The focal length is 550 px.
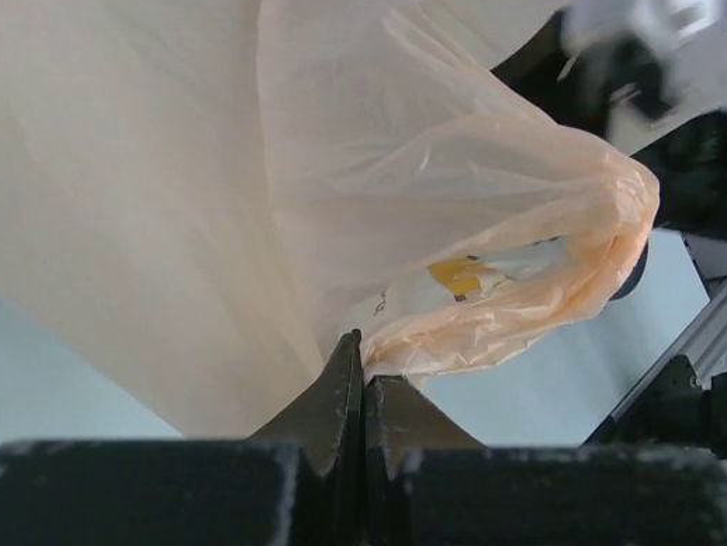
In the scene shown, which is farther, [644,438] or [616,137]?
[644,438]

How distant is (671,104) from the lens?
0.190 meters

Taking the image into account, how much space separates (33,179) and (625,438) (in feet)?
1.948

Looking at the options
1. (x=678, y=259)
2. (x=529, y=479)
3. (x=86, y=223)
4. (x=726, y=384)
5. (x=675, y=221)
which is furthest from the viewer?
(x=678, y=259)

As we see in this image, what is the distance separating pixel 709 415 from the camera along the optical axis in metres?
0.554

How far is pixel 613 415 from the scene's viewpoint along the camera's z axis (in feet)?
1.949

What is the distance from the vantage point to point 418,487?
0.112ft

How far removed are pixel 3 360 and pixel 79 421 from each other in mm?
56

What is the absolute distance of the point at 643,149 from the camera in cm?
22.6

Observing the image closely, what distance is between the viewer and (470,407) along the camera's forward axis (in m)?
0.487

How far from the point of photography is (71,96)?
31.6cm

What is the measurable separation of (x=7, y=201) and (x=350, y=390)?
29.4cm

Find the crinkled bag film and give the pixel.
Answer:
(477,334)

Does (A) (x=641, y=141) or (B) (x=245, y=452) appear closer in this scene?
(B) (x=245, y=452)

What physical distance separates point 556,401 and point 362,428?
0.512 m

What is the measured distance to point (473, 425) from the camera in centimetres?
48.4

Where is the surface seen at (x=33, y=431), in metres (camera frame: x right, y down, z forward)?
(-0.194, 0.093, 0.317)

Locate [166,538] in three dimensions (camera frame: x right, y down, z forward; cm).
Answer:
(-1.1, 1.5, 3.0)
